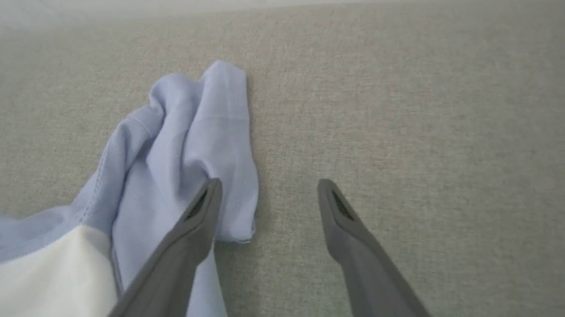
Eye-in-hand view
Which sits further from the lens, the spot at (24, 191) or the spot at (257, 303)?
The spot at (24, 191).
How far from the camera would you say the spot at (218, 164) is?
About 14.1 cm.
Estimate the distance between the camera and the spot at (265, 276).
About 13.3 cm.
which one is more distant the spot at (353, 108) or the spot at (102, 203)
The spot at (353, 108).
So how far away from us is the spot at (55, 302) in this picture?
About 12.0 cm.
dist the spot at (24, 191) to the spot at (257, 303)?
About 20.4 cm.
